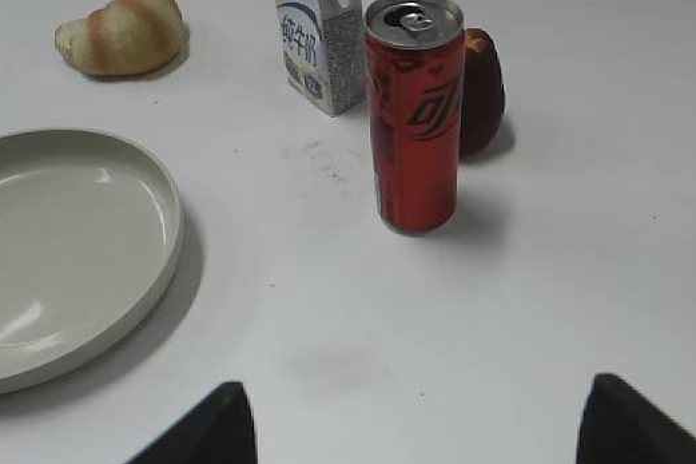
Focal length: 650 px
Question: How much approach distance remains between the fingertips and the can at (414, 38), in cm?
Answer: ~26.2 centimeters

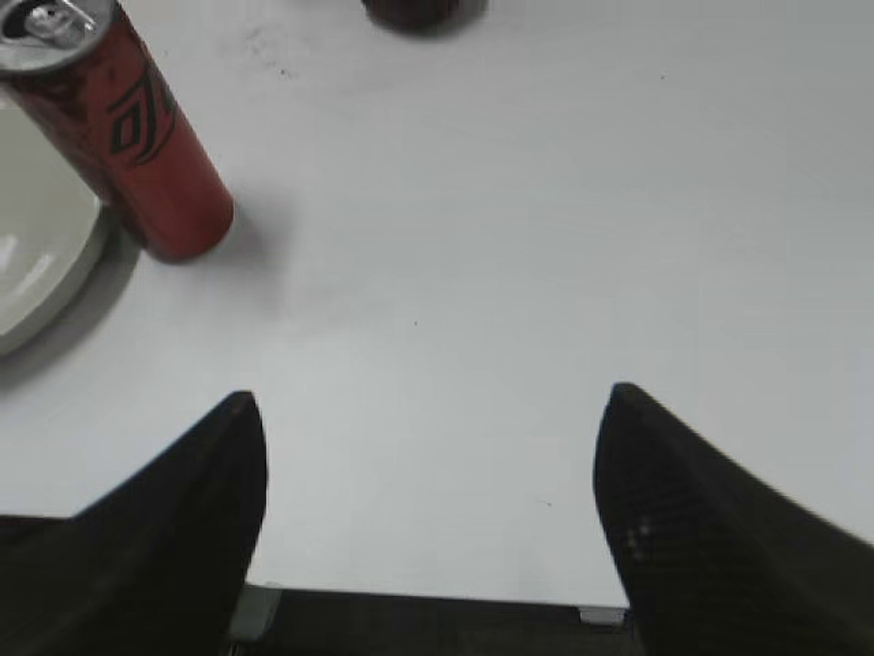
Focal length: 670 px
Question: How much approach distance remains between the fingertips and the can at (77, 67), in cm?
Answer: ~17.2 centimeters

